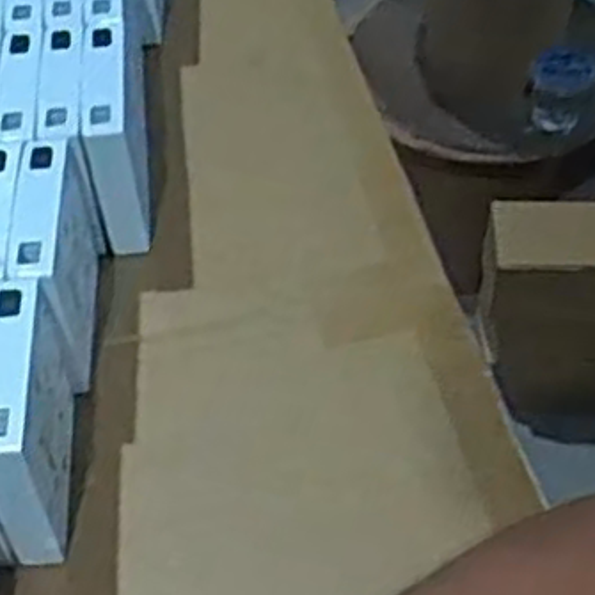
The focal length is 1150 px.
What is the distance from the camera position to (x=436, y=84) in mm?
1302

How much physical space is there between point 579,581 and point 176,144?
0.342 metres

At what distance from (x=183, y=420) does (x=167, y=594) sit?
0.268 ft

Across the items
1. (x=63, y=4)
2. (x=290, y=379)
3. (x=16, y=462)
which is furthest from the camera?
(x=63, y=4)

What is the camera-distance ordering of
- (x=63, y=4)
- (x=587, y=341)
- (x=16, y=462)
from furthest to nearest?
1. (x=587, y=341)
2. (x=63, y=4)
3. (x=16, y=462)

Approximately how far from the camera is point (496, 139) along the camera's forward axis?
50.70 inches

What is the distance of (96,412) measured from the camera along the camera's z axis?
0.537 meters

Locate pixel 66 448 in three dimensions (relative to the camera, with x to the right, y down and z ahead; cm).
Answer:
(-10.2, 6.6, 50.5)

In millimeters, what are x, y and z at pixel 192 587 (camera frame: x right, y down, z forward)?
(-44, 121, 486)

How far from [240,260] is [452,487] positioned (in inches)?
6.25

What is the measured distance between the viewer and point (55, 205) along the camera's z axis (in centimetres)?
50.2

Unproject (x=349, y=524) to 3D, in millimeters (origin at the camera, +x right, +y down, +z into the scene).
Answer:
(22, 97, 502)

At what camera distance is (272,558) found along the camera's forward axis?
1.621 ft

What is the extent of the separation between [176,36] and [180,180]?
0.383 ft

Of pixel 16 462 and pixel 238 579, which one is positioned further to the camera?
pixel 238 579

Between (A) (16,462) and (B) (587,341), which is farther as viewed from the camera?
(B) (587,341)

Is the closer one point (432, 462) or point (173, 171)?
point (432, 462)

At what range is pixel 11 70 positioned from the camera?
56.3 centimetres

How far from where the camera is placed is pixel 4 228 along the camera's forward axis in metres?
0.494

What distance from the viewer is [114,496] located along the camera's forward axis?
509 millimetres

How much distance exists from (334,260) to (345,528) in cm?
14.8

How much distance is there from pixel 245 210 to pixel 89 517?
187 mm

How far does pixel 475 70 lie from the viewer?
1.302 m
